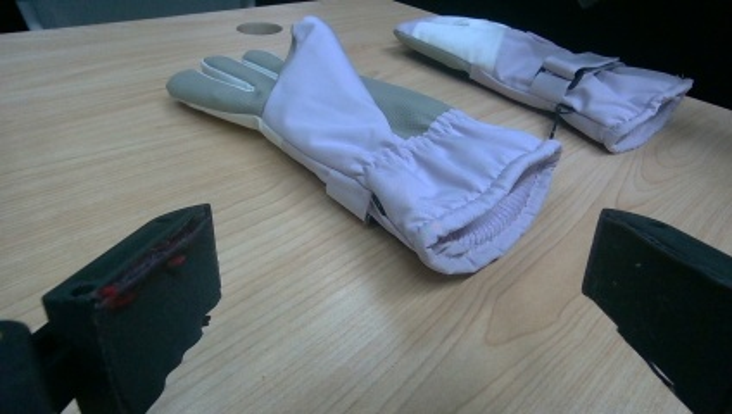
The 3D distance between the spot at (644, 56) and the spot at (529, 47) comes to 18.3 centimetres.
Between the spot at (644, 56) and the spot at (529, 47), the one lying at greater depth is the spot at (644, 56).
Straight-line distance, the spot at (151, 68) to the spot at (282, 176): 19.4 centimetres.
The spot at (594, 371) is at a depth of 13.5 centimetres.
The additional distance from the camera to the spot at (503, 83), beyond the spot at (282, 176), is 10.2 centimetres.
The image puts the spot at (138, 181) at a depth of 19.7 centimetres.
